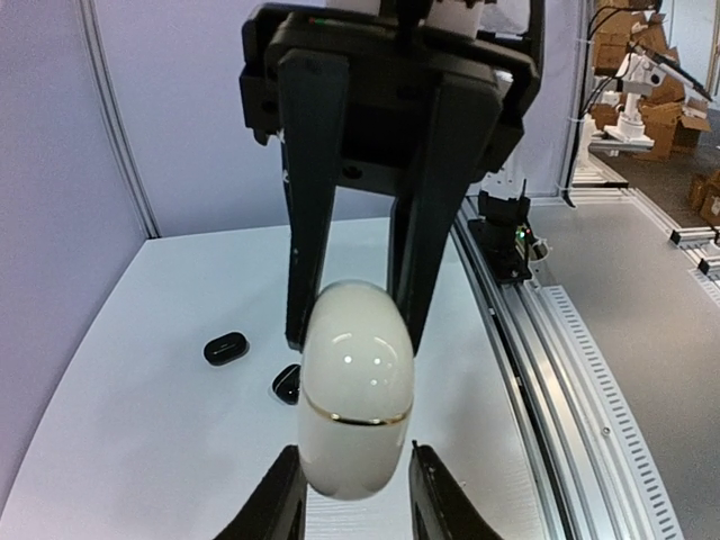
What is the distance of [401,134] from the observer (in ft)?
0.433

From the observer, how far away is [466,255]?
0.691 meters

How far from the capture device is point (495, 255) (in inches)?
26.07

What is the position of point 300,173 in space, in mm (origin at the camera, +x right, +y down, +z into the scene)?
(-14, -23, 95)

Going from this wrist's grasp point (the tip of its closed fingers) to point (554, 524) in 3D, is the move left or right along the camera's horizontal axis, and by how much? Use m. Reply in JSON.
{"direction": "right", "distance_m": 0.208}

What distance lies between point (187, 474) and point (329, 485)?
41.9cm

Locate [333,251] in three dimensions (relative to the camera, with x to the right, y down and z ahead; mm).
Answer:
(-44, -27, 730)

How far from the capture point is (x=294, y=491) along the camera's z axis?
0.084 meters

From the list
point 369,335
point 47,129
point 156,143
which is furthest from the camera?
point 156,143

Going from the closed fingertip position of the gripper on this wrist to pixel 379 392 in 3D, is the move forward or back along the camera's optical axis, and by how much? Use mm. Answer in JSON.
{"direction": "back", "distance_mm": 20}

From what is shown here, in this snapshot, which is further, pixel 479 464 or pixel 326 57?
pixel 479 464

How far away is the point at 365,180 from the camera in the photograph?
0.486 feet

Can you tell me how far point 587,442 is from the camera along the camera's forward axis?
37.3cm

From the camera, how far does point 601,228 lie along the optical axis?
0.730 metres

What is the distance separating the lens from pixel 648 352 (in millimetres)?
460

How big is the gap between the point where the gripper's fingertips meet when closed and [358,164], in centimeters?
10.2

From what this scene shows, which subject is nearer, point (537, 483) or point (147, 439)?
point (537, 483)

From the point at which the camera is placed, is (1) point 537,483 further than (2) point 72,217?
No

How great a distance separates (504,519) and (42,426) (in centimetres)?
65.3

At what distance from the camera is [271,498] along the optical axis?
6.8 cm

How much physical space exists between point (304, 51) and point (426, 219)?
5.8 centimetres

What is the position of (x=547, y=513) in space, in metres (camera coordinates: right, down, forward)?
(0.204, 0.265, 0.317)

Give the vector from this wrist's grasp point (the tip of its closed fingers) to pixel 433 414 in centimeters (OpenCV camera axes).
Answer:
(9.4, 12.9, 34.7)

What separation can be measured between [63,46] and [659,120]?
4.315 m

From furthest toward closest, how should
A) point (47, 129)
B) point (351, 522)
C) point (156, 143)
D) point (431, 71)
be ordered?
point (156, 143) → point (47, 129) → point (351, 522) → point (431, 71)

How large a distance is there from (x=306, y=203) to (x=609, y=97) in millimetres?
1375

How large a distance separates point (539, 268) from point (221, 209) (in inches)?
27.55
